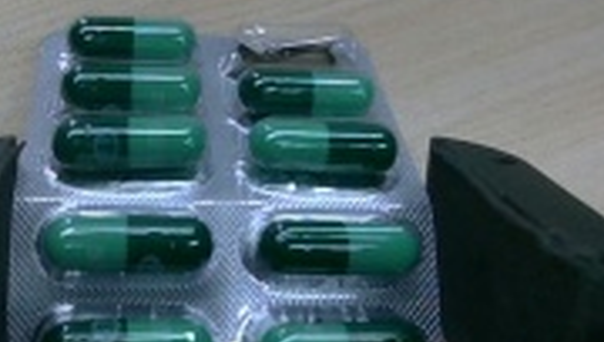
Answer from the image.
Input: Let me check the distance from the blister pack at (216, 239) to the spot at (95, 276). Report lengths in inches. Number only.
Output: 0.6
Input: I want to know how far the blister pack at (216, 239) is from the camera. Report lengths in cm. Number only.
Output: 9.2
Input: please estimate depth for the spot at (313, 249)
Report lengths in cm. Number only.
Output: 9.1
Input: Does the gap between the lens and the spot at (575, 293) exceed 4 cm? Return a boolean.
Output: true
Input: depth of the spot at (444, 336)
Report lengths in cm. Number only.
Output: 9.3
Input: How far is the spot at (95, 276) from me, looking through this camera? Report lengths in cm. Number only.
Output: 8.6
